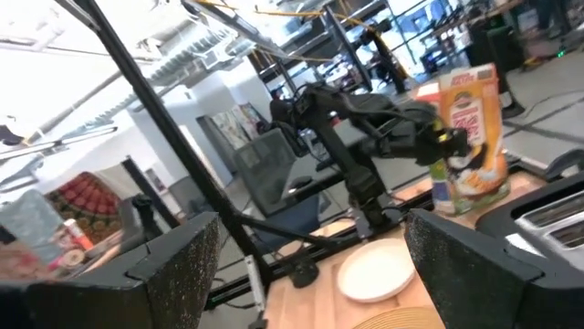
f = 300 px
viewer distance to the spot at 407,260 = 2.1 feet
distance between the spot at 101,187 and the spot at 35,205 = 3.0 feet
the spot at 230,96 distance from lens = 17.4 feet
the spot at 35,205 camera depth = 9.0 feet
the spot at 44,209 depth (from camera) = 9.0 feet
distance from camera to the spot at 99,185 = 11.9 feet
